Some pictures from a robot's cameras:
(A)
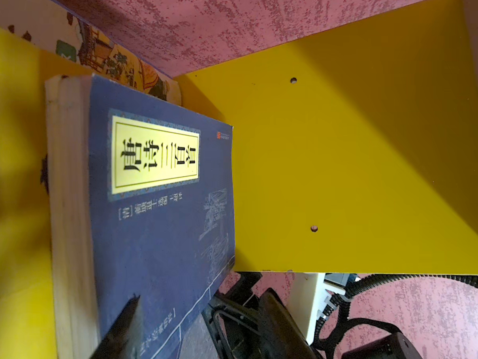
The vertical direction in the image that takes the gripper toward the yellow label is up.
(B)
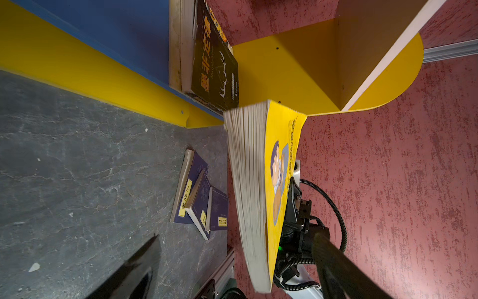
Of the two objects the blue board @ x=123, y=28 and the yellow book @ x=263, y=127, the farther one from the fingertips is the blue board.
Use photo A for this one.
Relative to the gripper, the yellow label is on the left.
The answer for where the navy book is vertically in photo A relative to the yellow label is down.
